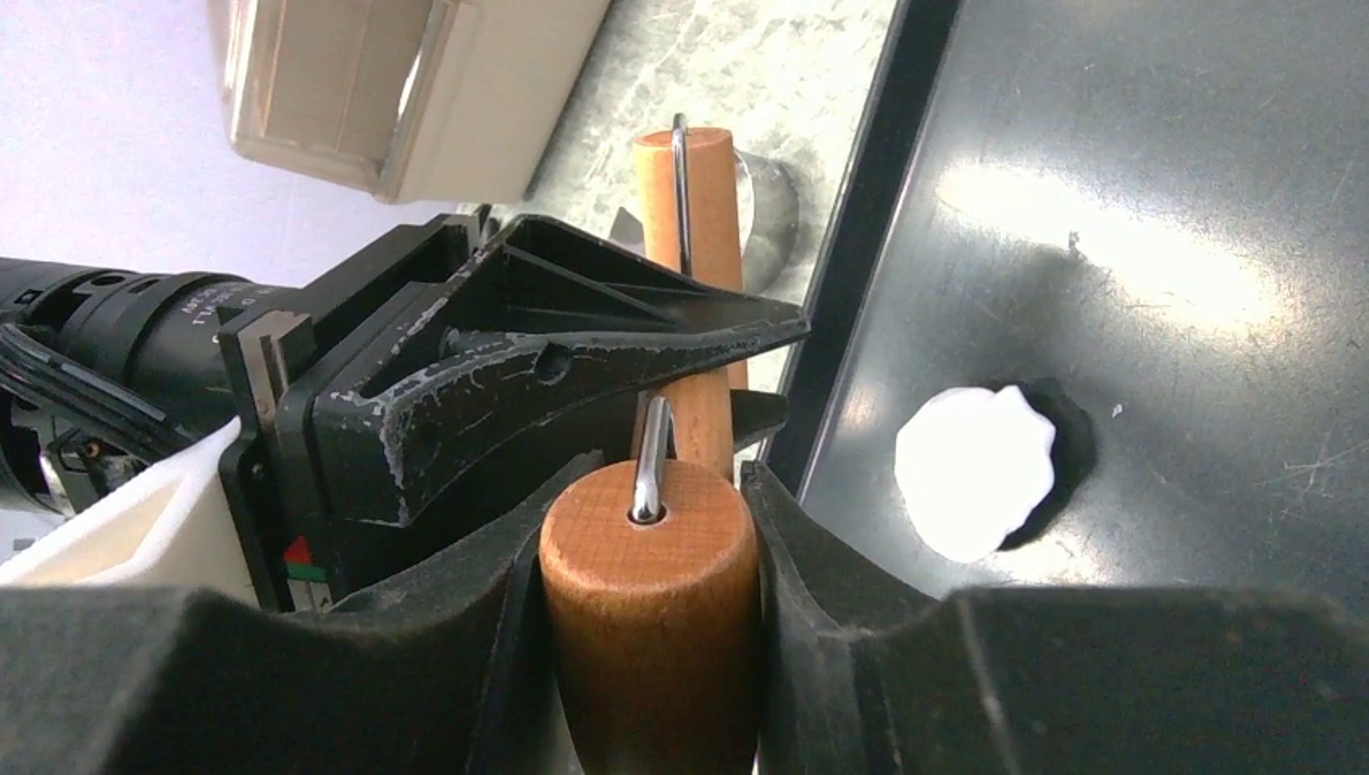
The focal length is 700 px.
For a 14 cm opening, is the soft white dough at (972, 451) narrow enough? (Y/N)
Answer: Y
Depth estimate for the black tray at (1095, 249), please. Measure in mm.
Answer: ~253 mm
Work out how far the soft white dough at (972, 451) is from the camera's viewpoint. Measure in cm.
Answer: ~26.4 cm
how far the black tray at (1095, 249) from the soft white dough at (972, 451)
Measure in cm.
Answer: ~8.6 cm
